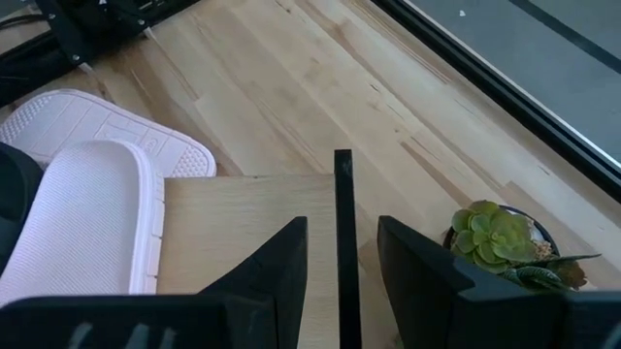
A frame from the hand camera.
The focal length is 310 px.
Straight-line range from the fingertips to the black frame bar at (344,233): 0.071 meters.
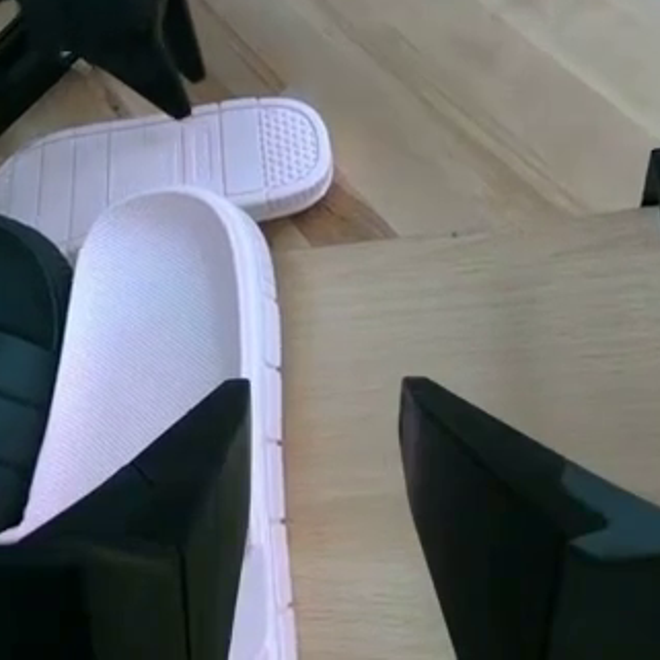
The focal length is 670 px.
Straight-line range from the fingertips to the upright pink slide at (175,311): 0.128 meters.
